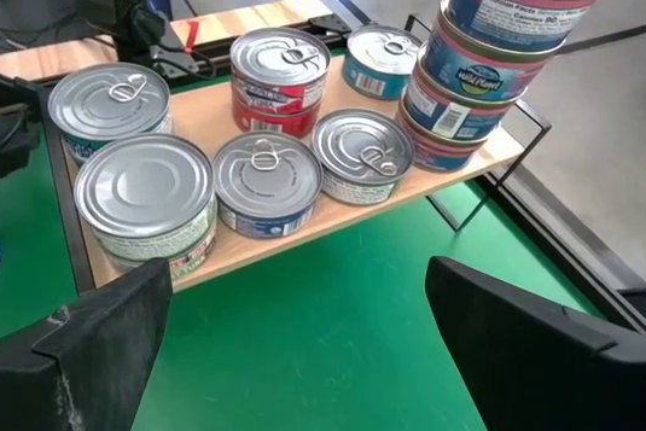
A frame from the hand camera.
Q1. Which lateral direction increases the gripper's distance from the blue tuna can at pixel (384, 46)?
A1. left

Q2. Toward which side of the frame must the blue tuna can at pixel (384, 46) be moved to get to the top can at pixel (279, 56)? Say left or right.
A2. left

